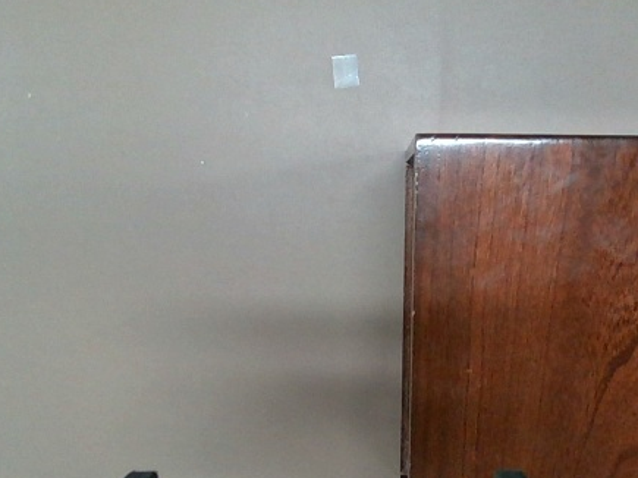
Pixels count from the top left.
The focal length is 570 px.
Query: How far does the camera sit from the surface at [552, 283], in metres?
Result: Depth: 0.350 metres.
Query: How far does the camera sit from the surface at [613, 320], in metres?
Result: Depth: 0.348 metres.
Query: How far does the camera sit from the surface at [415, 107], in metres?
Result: Depth: 0.551 metres.
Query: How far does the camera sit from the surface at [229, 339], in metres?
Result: Depth: 0.595 metres.
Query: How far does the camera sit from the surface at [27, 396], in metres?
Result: Depth: 0.626 metres.
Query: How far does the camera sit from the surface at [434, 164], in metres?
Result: Depth: 0.351 metres.
